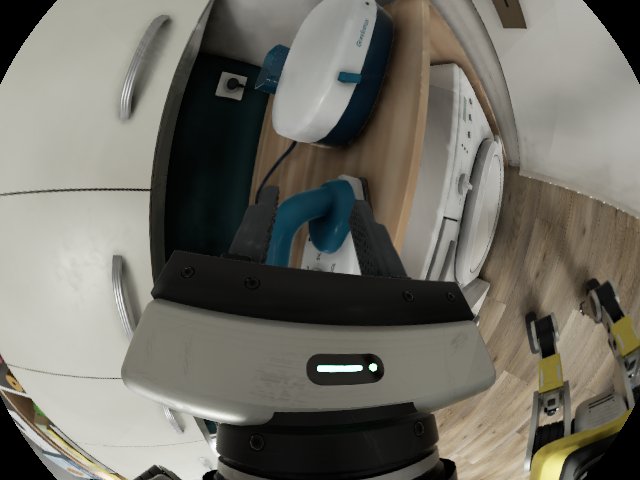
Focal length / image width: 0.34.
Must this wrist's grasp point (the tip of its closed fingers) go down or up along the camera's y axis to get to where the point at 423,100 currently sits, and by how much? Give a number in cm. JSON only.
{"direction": "up", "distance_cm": 14.5}

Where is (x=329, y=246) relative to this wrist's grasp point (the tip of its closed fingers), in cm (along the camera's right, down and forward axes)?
(1.4, 3.3, 9.6)

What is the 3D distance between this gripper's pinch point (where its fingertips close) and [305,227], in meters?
0.241

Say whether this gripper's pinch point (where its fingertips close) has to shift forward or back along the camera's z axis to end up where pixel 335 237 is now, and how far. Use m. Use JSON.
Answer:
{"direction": "forward", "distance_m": 0.088}

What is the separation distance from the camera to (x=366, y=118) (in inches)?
10.07

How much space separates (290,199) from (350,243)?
3.22 inches

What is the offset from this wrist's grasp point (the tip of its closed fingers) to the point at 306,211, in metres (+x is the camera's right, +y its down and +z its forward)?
(-0.011, -0.004, 0.068)

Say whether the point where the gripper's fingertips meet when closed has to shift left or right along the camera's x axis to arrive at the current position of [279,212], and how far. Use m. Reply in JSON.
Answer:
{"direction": "left", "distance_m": 0.038}

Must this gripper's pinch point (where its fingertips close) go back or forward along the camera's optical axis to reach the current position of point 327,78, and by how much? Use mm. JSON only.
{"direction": "forward", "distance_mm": 49}

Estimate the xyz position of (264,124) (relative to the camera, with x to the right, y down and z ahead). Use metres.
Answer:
(-0.171, -0.356, 0.581)

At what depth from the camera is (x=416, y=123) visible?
20.7cm

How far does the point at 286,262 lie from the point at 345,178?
120mm

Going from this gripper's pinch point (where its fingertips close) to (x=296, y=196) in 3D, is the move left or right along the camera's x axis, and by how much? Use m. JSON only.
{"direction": "left", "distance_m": 0.021}

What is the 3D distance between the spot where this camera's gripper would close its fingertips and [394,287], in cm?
9.6

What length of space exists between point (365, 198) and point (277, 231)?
123mm

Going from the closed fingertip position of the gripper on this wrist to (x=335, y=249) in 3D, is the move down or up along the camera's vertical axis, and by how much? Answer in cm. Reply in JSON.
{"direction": "down", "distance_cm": 3.7}

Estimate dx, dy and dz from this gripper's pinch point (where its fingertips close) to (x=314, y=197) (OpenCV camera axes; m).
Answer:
(-0.003, -0.020, 0.073)

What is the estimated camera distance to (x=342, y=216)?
23.1 cm

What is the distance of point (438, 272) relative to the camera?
0.426 m

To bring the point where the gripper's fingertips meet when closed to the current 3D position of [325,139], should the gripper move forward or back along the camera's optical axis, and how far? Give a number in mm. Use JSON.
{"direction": "forward", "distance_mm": 125}
